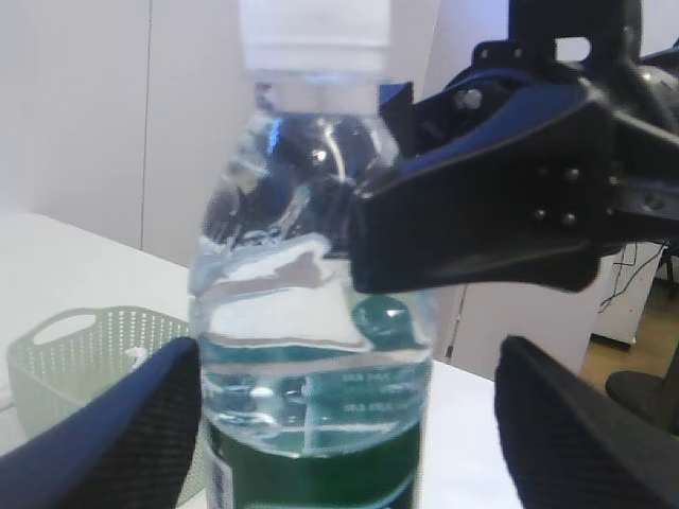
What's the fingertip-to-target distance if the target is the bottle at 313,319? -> Estimated at 0.016 meters.
